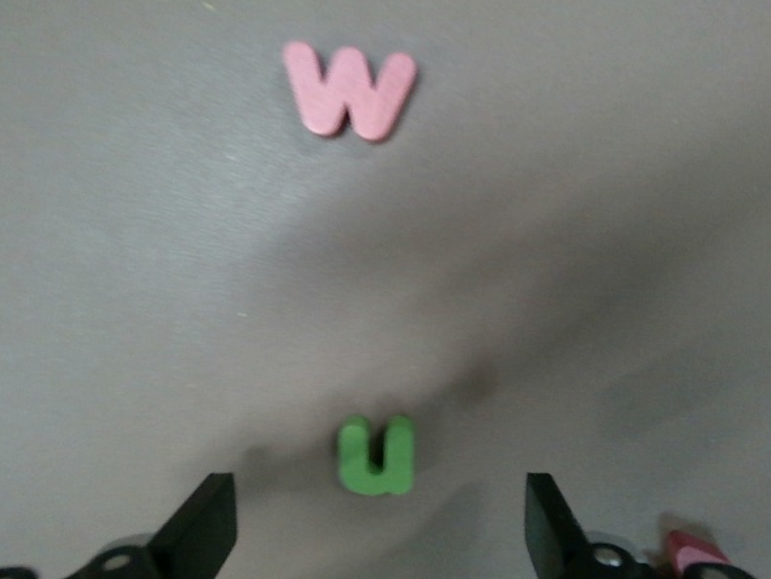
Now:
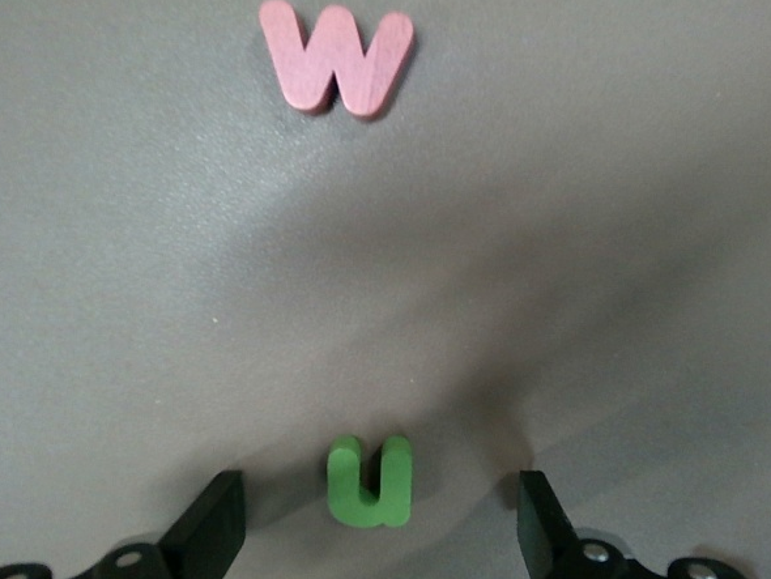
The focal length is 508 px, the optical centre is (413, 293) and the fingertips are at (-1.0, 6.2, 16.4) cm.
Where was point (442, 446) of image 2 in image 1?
[440, 424]
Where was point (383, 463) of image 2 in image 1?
[388, 438]
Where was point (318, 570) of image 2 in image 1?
[330, 534]
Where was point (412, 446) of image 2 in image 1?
[413, 424]
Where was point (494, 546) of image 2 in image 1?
[486, 514]
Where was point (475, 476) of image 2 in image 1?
[470, 450]
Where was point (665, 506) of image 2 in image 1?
[634, 477]
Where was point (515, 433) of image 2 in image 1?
[505, 413]
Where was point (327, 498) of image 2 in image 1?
[338, 469]
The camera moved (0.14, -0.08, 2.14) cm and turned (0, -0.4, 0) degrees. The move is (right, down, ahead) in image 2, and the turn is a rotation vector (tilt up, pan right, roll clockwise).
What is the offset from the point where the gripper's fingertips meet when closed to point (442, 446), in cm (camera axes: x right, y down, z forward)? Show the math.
Match in image 1: (440, 424)
Lens distortion: small
With the camera's turn undone = (440, 424) rotated by (0, 0.4, 0) degrees = (444, 424)
Disparity in y = 424 - 446 = -22 px
Pixels from centre = 424 - 293 = 131 px
Depth = (focal length * move down - pixels from centre * move ahead) / disparity = (508 * (-0.08) - 131 * 2.14) / (-22) = (-40.64 - 280.34) / (-22) = -320.98 / (-22) = 14.6 cm
Right of the camera = (x - centre x) * depth / focal length = (442 - 413) * 14.6 / 508 = 0.8 cm
Down from the camera = (y - centre y) * depth / focal length = (446 - 293) * 14.6 / 508 = 4.4 cm
From the fingertips = (right, down, depth) - fingertips = (0.8, 4.4, 14.6) - (-1.0, 6.2, 16.4) = (1.8, -1.8, -1.8) cm
Between the fingers? no
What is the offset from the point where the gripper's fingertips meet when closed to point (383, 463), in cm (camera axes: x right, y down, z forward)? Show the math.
Match in image 1: (388, 438)
Lens distortion: small
With the camera's turn undone = (388, 438) rotated by (0, 0.4, 0) degrees = (392, 438)
Disparity in y = 438 - 463 = -25 px
Pixels from centre = 438 - 293 = 145 px
Depth = (focal length * move down - pixels from centre * move ahead) / disparity = (508 * (-0.08) - 145 * 2.14) / (-25) = (-40.64 - 310.3) / (-25) = -350.94 / (-25) = 14.0 cm
Right of the camera = (x - centre x) * depth / focal length = (383 - 413) * 14.0 / 508 = -0.8 cm
Down from the camera = (y - centre y) * depth / focal length = (463 - 293) * 14.0 / 508 = 4.7 cm
From the fingertips = (right, down, depth) - fingertips = (-0.8, 4.7, 14.0) - (-1.0, 6.2, 16.4) = (0.2, -1.5, -2.4) cm
Between the fingers? maybe
